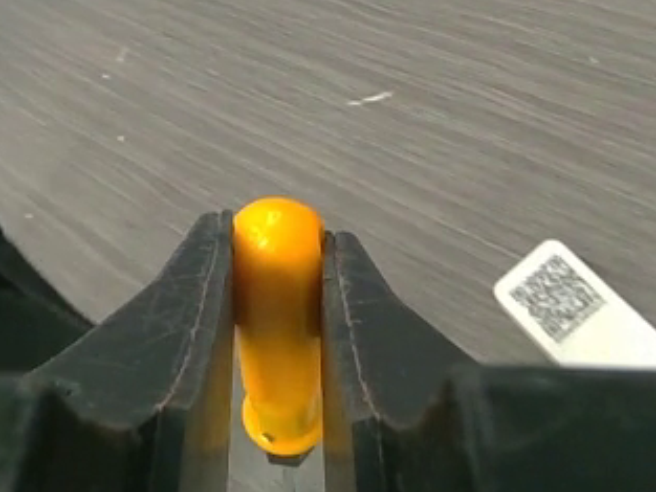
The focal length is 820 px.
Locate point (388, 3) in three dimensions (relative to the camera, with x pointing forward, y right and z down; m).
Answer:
(0.449, 0.034, -0.136)

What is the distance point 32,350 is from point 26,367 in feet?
0.033

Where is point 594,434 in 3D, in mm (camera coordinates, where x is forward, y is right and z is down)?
(34, 10, 7)

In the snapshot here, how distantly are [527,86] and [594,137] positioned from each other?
43mm

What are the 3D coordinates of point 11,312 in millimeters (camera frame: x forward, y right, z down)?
(277, -107, 22)

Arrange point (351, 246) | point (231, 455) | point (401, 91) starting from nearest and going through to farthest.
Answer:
point (351, 246) → point (231, 455) → point (401, 91)

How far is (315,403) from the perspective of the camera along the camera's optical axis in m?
0.163

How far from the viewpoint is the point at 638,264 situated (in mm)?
344

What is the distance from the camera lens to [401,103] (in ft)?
1.377

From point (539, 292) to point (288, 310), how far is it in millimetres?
216

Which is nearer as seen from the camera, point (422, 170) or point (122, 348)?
point (122, 348)

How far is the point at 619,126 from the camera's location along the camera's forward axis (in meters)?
0.370

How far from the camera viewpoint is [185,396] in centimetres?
7.5

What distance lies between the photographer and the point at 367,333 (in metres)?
0.093

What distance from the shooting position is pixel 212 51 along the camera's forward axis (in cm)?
48.7

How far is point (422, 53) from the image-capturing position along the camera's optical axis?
1.401ft

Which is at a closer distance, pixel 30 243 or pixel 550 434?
pixel 550 434

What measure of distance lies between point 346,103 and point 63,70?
216mm

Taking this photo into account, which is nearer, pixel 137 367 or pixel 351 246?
pixel 137 367

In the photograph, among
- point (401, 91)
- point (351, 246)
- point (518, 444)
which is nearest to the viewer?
point (518, 444)

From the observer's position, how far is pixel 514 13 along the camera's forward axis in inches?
16.31

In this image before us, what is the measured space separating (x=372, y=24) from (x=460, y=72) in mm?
65

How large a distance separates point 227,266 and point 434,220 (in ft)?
0.904
